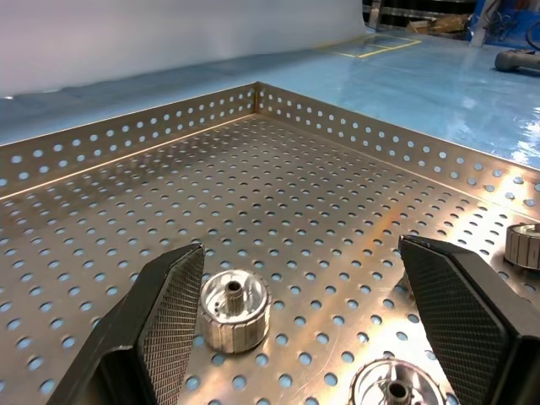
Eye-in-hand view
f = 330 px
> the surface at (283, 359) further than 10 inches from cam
no
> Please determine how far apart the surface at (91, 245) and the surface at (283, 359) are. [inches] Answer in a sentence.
That's roughly 6.3 inches.
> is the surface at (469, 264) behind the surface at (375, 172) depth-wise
no
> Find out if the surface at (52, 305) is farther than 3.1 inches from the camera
yes
